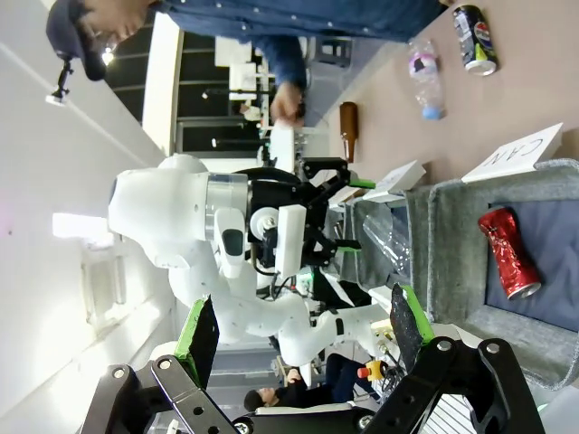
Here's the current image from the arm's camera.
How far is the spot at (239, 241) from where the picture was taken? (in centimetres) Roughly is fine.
36 centimetres

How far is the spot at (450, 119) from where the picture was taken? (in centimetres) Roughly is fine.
54 centimetres

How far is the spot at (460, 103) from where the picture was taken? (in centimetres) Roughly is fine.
51 centimetres

